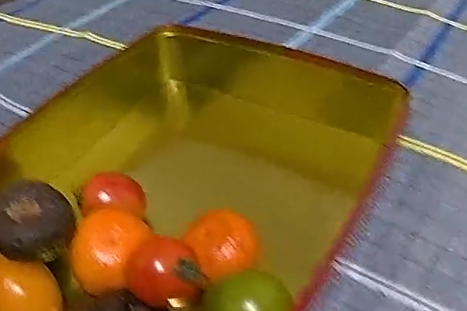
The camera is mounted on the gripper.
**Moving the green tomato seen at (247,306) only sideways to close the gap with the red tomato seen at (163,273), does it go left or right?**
left

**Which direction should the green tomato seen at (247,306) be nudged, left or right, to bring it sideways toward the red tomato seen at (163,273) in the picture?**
left

